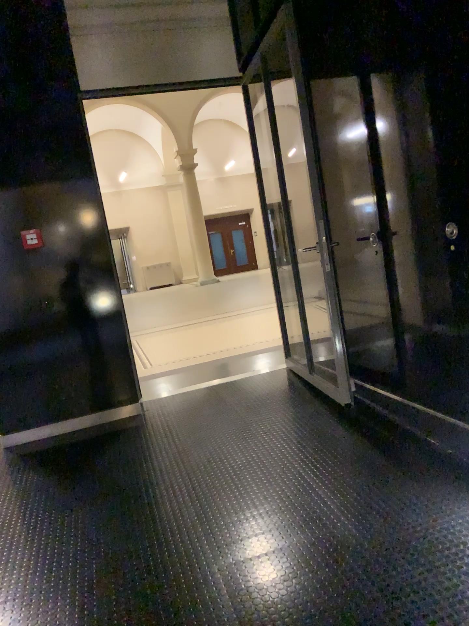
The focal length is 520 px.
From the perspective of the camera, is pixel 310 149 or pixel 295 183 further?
pixel 295 183

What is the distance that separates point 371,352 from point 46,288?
2.35m

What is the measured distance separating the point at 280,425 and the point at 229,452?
1.46 feet

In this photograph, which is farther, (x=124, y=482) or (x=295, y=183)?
(x=295, y=183)

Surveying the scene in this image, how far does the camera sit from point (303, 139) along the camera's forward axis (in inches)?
125

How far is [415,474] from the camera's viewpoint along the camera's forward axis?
102 inches

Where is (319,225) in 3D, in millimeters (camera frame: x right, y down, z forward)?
(543, -509, 3260)

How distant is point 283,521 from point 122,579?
740 millimetres

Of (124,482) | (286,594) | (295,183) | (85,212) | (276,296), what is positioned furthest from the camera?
(276,296)

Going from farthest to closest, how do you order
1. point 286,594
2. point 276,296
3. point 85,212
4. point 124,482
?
point 276,296, point 85,212, point 124,482, point 286,594

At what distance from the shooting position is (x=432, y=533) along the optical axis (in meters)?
2.13

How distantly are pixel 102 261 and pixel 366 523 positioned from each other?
263 centimetres

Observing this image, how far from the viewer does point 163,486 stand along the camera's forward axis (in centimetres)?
283

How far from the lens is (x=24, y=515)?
2.75 metres

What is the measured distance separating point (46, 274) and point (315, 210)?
6.55ft

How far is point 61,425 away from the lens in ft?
12.5

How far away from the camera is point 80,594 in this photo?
2.09 meters

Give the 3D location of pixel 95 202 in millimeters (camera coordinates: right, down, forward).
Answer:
(-1031, -770, 3881)

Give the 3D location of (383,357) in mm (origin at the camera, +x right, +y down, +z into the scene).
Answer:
(951, 322, 3291)

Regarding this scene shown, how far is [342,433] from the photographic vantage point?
125 inches

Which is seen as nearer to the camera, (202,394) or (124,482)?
(124,482)

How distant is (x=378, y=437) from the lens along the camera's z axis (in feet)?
10.0

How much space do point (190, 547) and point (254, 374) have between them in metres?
2.47
